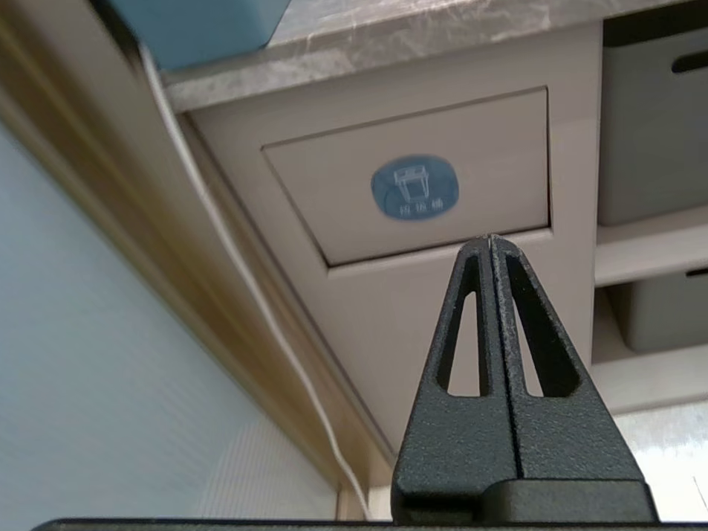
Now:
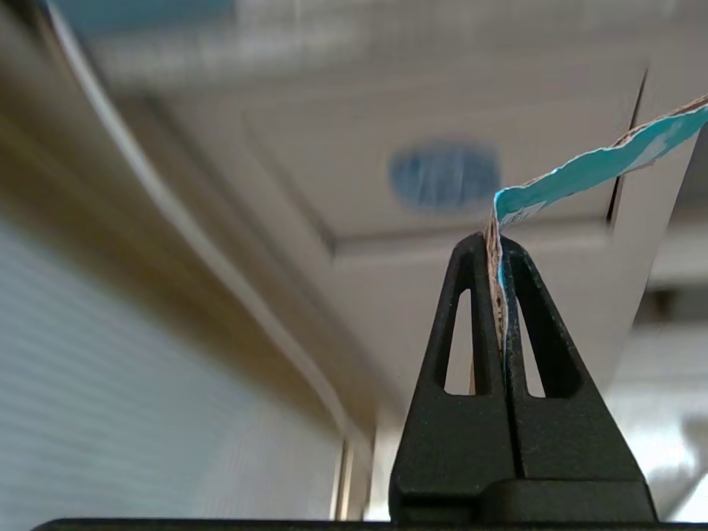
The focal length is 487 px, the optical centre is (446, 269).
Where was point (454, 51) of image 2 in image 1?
[412, 78]
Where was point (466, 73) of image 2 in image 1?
[422, 95]
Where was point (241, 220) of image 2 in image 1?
[252, 233]
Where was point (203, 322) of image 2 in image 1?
[215, 327]
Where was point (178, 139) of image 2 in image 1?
[210, 159]
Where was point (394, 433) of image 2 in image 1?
[386, 485]
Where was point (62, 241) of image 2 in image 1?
[118, 231]
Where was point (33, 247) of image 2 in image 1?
[99, 231]
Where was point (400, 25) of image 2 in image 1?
[374, 50]
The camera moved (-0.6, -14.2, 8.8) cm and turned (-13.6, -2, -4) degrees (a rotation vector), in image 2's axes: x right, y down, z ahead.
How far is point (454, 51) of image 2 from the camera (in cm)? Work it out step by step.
In image 1: (412, 78)
Lens distortion: small
Corrected for the turn = (412, 78) rotated by (13.6, 2, 4) degrees = (445, -73)
Shift in y = -73 − 51 = -124 px
Pixels from centre = -73 − 269 = -342 px
Depth = (focal length × move down − pixels from centre × move ahead) ÷ shift = (487 × (-14.2) − (-342) × 8.8) ÷ (-124) = (-6915.4 − (-3009.6)) ÷ (-124) = -3905.8 ÷ (-124) = 31.5 cm
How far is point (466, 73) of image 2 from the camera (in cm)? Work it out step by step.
In image 1: (422, 95)
Lens distortion: small
Corrected for the turn = (422, 95) rotated by (13.6, 2, 4) degrees = (455, -51)
Shift in y = -51 − 73 = -124 px
Pixels from centre = -51 − 269 = -320 px
Depth = (focal length × move down − pixels from centre × move ahead) ÷ shift = (487 × (-14.2) − (-320) × 8.8) ÷ (-124) = (-6915.4 − (-2816)) ÷ (-124) = -4099.4 ÷ (-124) = 33.1 cm
